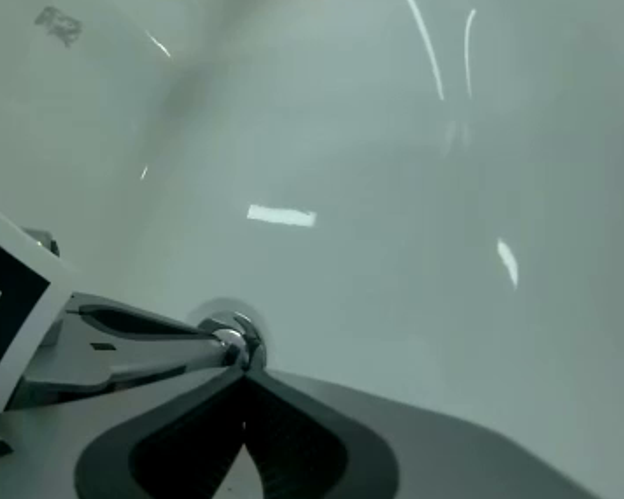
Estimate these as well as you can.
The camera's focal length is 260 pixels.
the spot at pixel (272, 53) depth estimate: 0.301 m
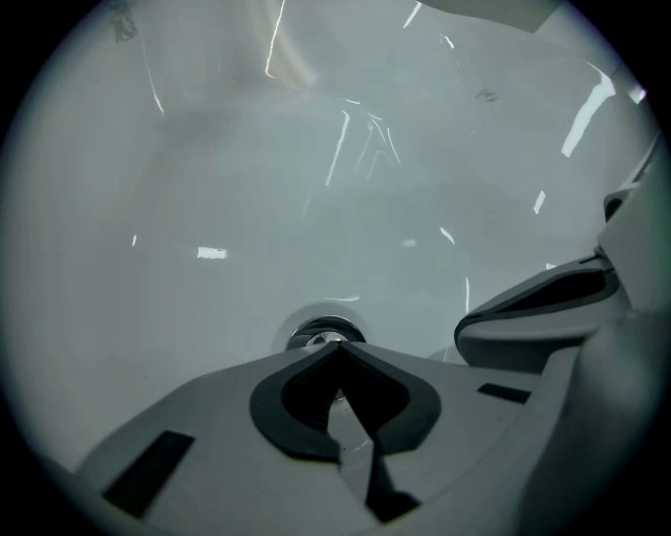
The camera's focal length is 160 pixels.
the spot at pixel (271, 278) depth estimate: 0.133 m
